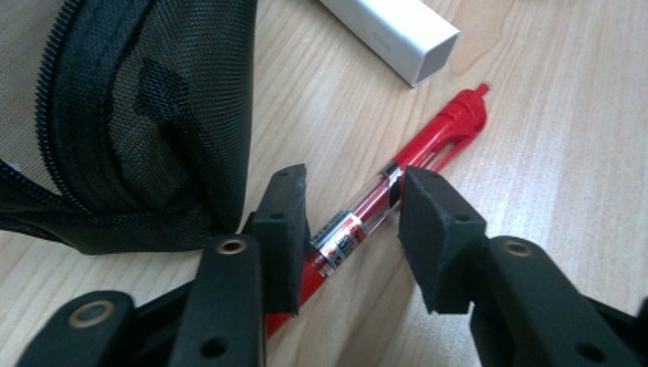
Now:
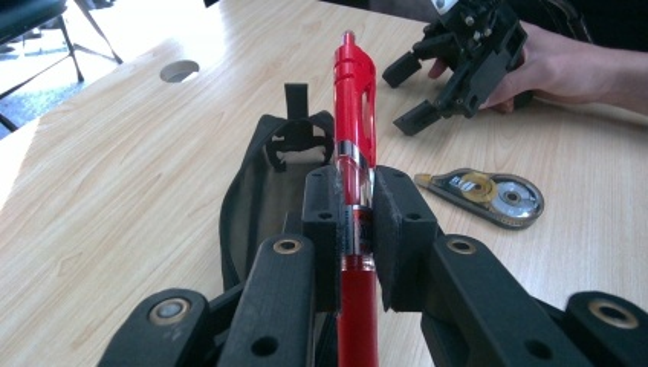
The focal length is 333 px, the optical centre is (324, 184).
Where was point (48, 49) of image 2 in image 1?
out of view
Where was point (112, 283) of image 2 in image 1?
out of view
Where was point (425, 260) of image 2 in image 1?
on the gripper
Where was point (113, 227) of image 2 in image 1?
out of view
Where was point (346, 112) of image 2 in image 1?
moved
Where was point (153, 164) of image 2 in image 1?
out of view
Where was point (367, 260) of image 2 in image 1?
moved
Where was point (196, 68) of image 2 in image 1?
out of view
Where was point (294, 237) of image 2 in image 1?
on the gripper
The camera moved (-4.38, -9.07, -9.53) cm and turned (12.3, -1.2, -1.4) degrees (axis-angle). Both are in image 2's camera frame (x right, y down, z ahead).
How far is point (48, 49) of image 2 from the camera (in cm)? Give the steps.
Same point in image 1: out of view, so can't triangulate
Depth ≈ 160.5 cm
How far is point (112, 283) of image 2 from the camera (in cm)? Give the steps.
Same point in image 1: out of view, so can't triangulate
Depth ≈ 25.0 cm
